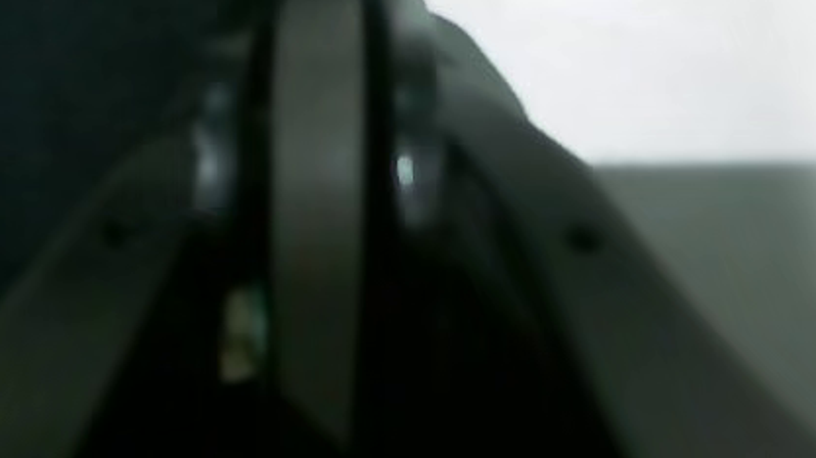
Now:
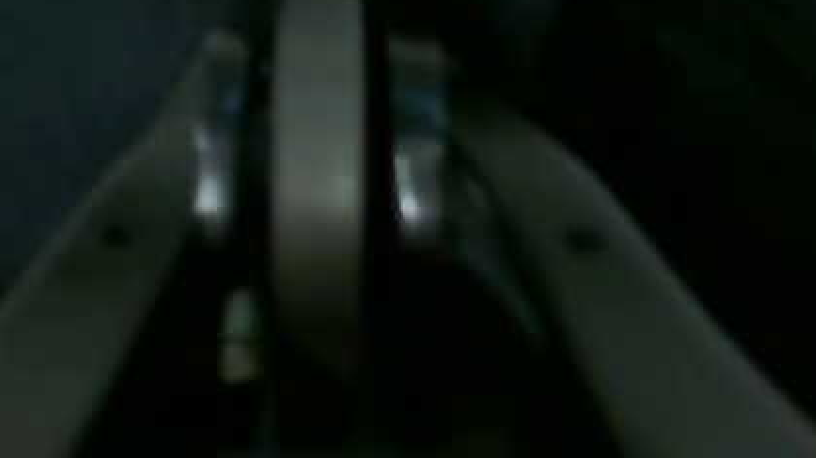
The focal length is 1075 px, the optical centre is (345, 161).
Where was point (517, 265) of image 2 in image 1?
on the gripper
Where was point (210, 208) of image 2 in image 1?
on the gripper
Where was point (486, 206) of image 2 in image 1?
on the gripper
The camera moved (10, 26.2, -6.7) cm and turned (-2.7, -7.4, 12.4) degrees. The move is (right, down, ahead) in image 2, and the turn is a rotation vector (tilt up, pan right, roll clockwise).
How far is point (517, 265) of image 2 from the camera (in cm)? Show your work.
Match in image 1: it moves with the camera, so can't triangulate
Estimated depth ≈ 8.4 cm
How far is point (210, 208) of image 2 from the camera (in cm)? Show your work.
Match in image 1: it moves with the camera, so can't triangulate
Estimated depth ≈ 9.1 cm
